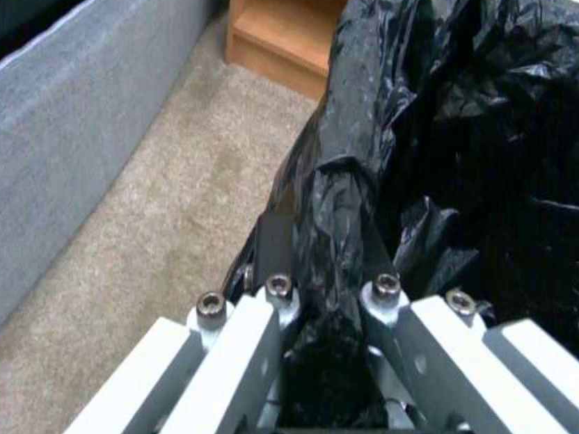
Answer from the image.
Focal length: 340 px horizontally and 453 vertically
What's the distance from my viewpoint to the point at (506, 114), in inches?
7.0in.

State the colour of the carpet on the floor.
The carpet is beige.

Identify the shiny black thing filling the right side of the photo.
A black plastic bag

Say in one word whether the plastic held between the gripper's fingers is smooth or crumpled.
Crumpled

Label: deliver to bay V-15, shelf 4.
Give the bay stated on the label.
The bay on the label is V-15.

